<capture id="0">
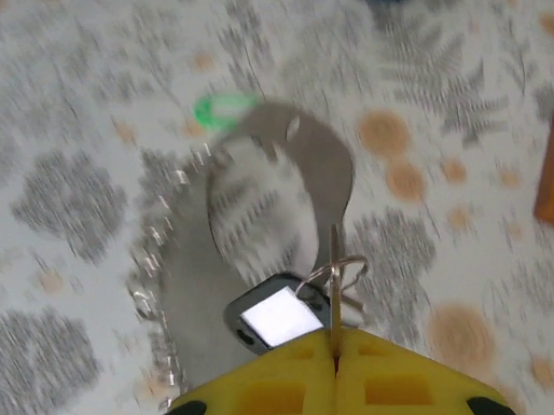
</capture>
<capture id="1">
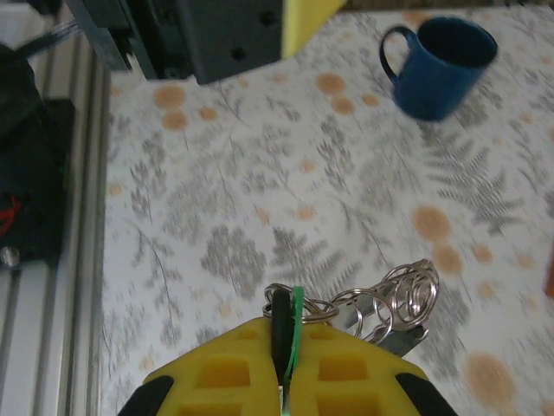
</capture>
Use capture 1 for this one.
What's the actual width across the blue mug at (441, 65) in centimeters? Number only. 11.3
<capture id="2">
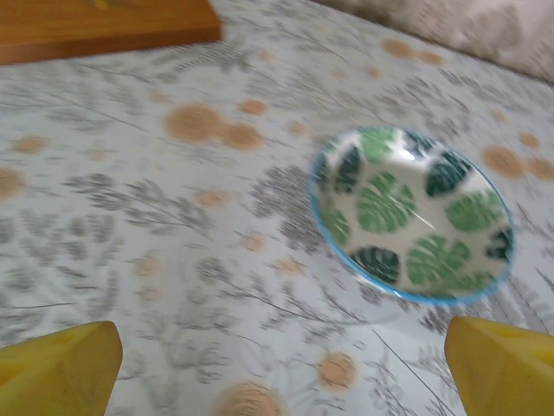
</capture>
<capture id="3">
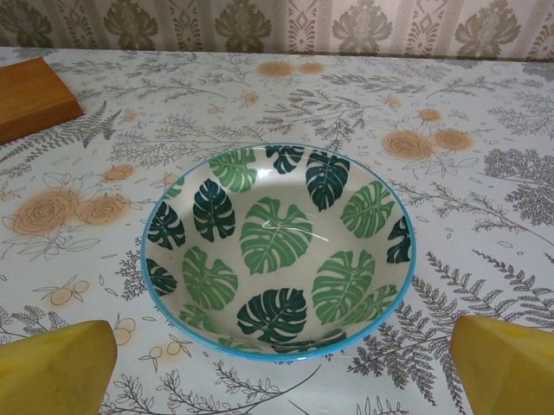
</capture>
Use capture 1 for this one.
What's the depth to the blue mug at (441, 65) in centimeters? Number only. 34.2
